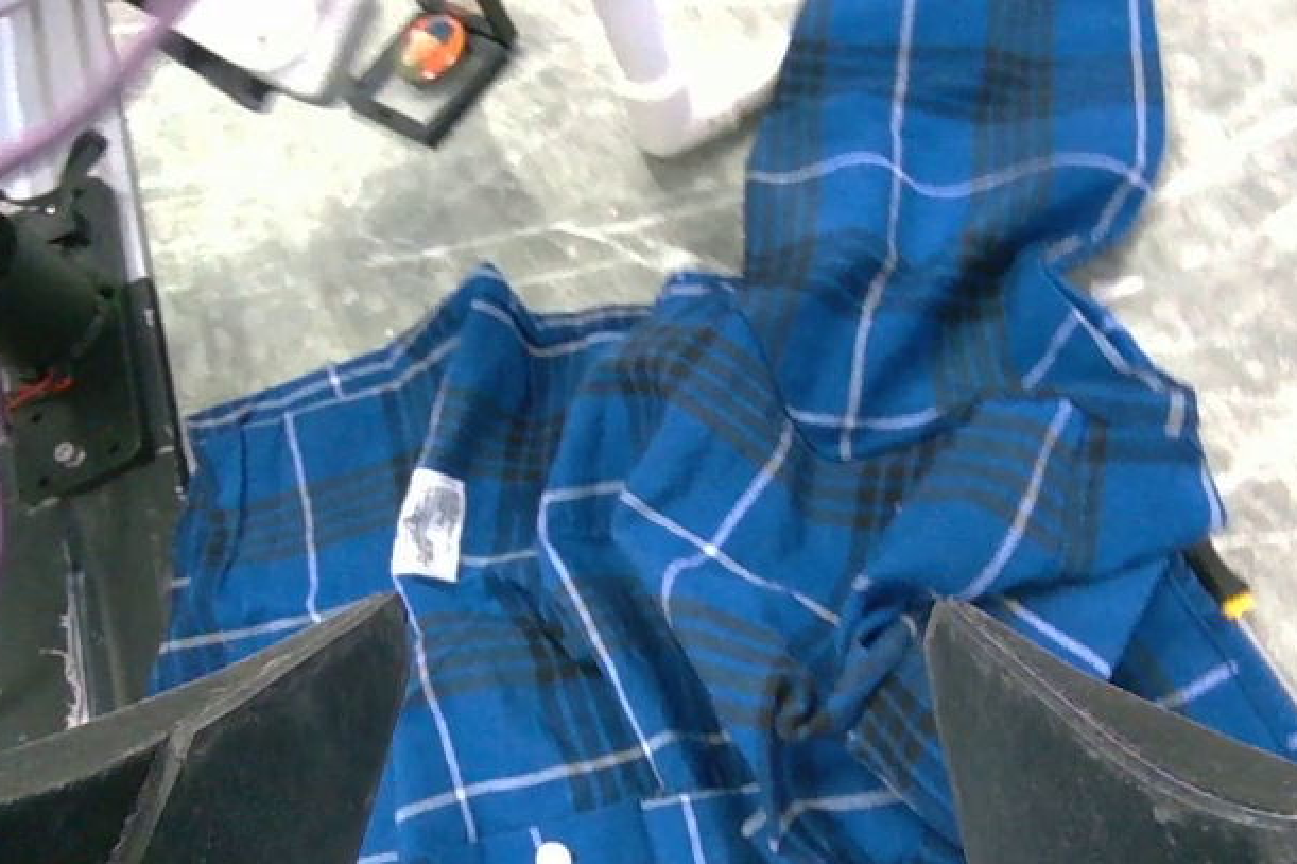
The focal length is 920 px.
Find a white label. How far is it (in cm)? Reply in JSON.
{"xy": [429, 525], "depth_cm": 38.0}
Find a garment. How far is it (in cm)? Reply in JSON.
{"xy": [886, 425], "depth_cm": 35.5}
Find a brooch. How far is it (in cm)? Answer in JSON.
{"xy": [434, 43], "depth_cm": 50.0}
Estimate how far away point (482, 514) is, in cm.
39.4
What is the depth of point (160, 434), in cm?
46.2
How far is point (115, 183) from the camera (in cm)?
53.4
